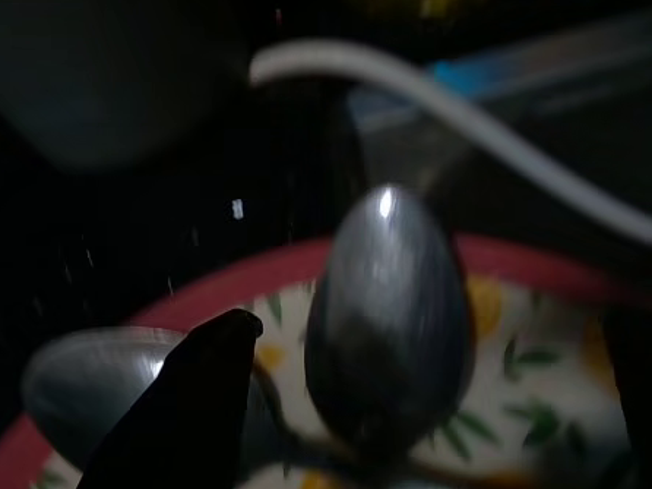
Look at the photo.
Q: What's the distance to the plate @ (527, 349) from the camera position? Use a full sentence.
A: From the viewpoint of this photo, the plate @ (527, 349) is 13.4 cm away.
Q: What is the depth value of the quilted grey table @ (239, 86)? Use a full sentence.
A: I don't see any quilted grey table in this image.
